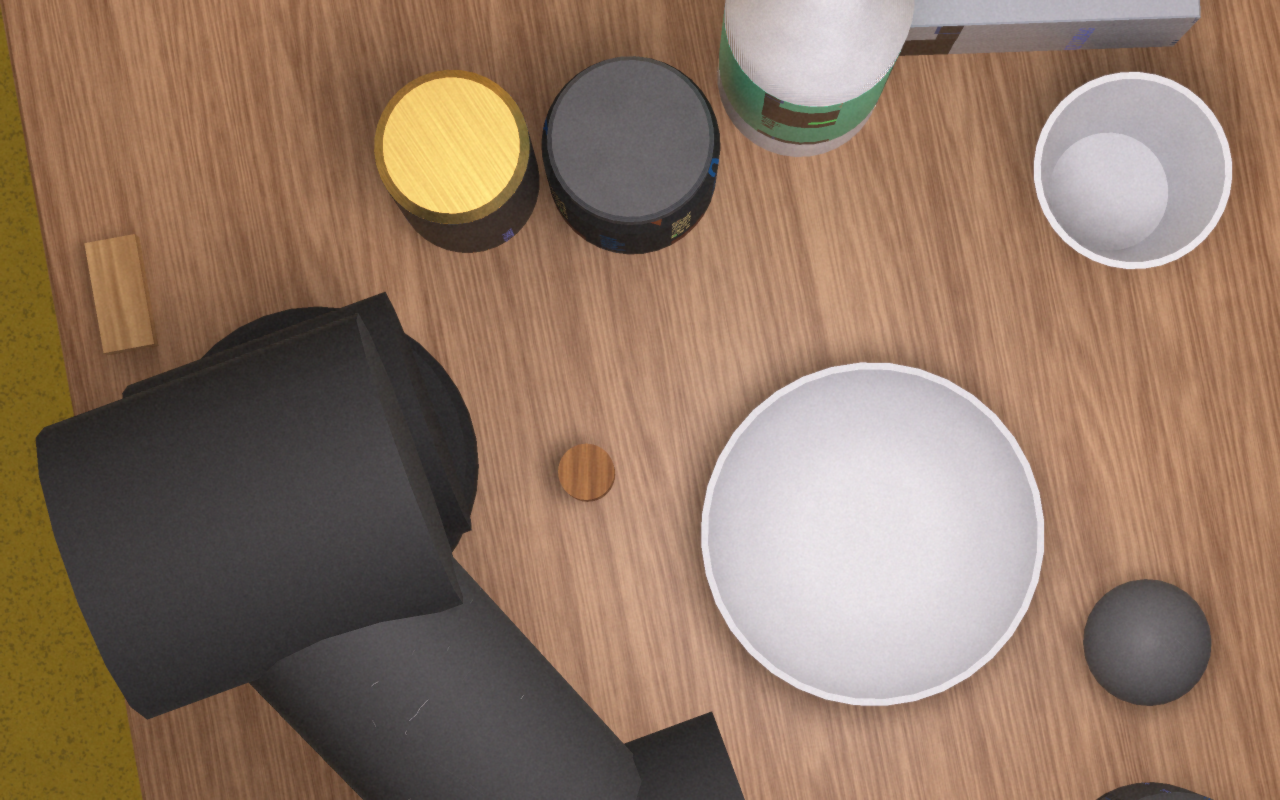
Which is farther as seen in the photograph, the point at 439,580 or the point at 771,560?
the point at 771,560

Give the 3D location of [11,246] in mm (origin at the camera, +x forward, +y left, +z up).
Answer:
(2133, 431, 105)

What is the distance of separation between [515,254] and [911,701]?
27.4 centimetres

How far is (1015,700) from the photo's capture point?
56.01 inches

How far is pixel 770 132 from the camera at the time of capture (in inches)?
54.45

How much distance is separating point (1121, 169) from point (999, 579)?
0.20 meters

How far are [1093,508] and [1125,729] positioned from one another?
0.334 feet

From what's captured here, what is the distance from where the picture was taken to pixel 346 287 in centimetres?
143.6

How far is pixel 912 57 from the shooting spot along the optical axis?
144.1 cm

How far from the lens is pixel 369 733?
1090mm

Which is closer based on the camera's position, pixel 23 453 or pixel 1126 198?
pixel 1126 198

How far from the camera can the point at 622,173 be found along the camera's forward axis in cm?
132.9

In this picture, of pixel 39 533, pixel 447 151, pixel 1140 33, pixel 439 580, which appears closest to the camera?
pixel 439 580

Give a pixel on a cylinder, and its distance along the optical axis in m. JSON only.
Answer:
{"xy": [586, 472], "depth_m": 1.399}

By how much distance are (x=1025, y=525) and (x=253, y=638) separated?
455mm

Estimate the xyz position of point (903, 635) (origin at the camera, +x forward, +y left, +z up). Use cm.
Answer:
(141.5, -12.0, -10.7)

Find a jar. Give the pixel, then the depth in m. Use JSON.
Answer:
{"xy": [631, 154], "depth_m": 1.330}

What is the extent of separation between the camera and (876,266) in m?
1.44

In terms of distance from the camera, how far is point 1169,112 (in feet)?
4.55
